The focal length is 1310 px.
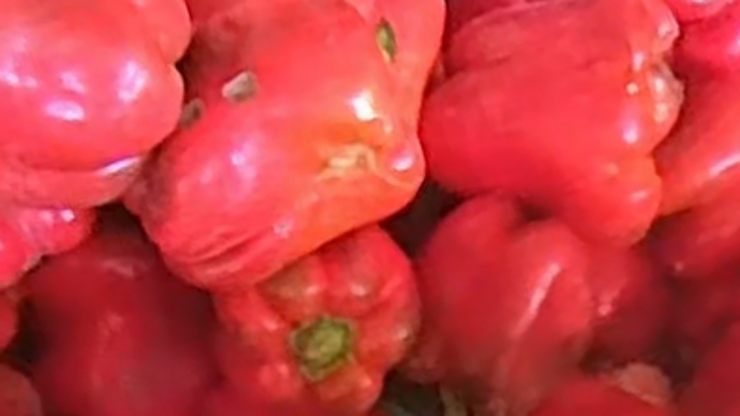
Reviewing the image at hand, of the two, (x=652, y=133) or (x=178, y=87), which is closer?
(x=178, y=87)

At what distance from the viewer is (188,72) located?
45.9 centimetres

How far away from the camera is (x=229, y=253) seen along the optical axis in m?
0.480

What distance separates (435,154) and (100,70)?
7.14 inches

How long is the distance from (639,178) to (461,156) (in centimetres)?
7.7

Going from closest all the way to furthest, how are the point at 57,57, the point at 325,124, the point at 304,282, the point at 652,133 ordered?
the point at 57,57
the point at 325,124
the point at 304,282
the point at 652,133

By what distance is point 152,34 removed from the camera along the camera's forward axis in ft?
1.424

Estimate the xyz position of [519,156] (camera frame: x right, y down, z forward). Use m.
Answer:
(0.065, -0.022, 0.563)

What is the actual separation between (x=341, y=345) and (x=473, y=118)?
11.2 centimetres

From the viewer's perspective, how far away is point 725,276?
62.1 centimetres

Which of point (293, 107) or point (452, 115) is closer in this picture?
point (293, 107)

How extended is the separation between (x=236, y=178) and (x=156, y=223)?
0.126ft

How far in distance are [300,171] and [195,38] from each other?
6.0 cm

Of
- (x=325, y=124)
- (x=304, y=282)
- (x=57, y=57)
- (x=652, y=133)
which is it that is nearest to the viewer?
(x=57, y=57)

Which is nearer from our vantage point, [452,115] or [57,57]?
[57,57]

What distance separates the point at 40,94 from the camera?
0.418 metres

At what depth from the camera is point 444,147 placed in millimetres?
563

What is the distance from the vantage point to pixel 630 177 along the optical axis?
562mm

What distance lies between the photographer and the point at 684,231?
618 millimetres

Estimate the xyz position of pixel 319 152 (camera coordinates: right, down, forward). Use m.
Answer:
(-0.018, -0.020, 0.467)

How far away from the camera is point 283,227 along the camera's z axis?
48.4 cm

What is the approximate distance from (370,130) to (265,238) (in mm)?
59

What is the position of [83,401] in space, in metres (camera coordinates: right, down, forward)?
(-0.127, 0.086, 0.578)
